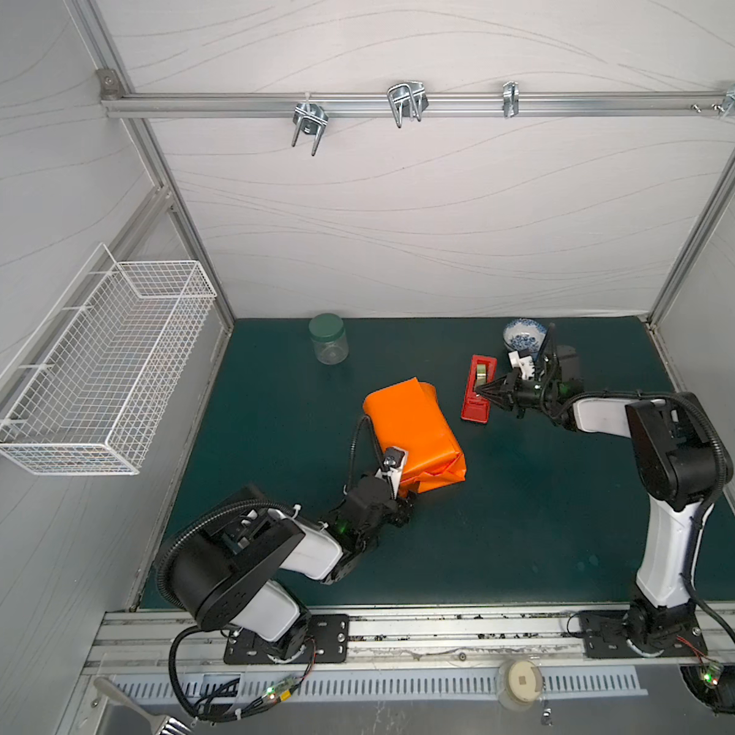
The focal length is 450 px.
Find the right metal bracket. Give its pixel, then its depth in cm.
(733, 99), 78.6 cm
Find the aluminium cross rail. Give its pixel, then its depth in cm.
(113, 103), 78.7 cm
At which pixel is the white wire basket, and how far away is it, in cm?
(102, 385), 70.5 cm
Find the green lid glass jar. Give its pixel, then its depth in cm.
(327, 331), 107.7 cm
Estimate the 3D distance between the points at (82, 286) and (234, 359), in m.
0.47
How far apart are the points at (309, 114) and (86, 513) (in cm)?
77.8
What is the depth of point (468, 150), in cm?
91.5
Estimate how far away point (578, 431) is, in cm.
78.0
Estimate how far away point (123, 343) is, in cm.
75.8
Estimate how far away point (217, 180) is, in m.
0.97
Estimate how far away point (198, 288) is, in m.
0.78
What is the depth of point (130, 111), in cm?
81.5
